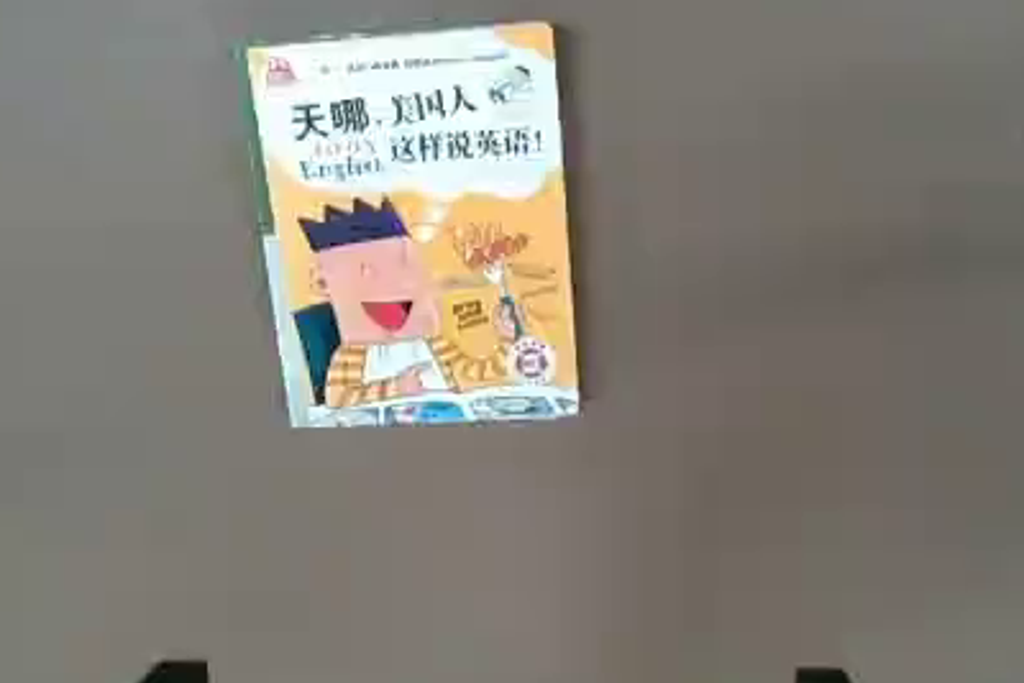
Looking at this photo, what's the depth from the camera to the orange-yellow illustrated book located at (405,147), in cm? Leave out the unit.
56.8
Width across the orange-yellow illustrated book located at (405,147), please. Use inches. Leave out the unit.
7.1
